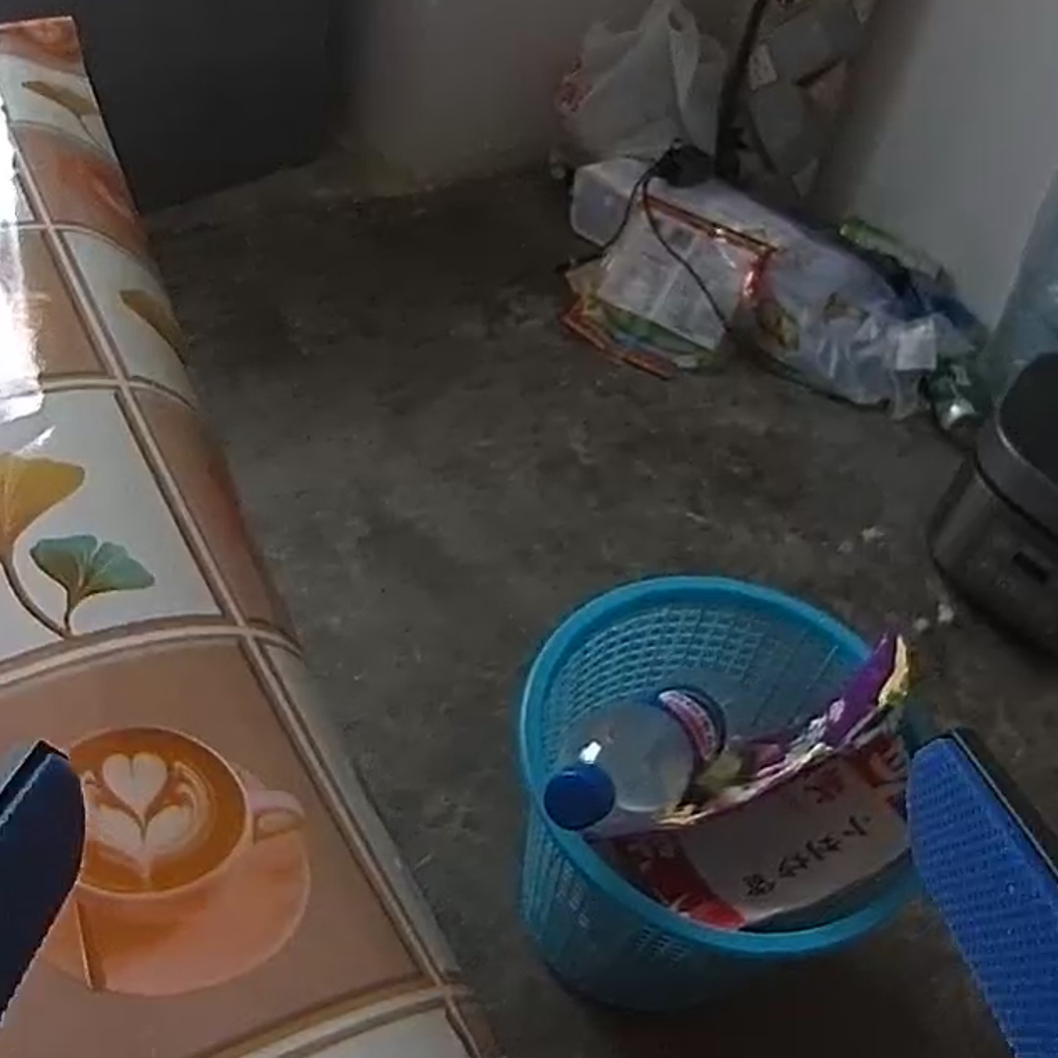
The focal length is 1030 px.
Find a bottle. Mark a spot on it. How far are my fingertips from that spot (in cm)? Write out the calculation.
Where the fingertips would meet: at (511, 754), depth ≈ 12.9 cm
Bottle: at (635, 761), depth ≈ 50.9 cm
Ahead = object depth − fingertip depth = 50.9 − 12.9 = 38.0 cm
Right of the fingertips ≈ 6.7 cm
Down from the fingertips ≈ 11.2 cm
Total distance = √(ahead² + right² + down²) = √(38.0² + 6.7² + 11.2²) = 40.2 cm
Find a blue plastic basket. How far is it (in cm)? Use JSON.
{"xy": [756, 649], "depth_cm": 65.8}
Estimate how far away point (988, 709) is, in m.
0.879
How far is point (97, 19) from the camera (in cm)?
103.8
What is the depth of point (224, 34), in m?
1.187
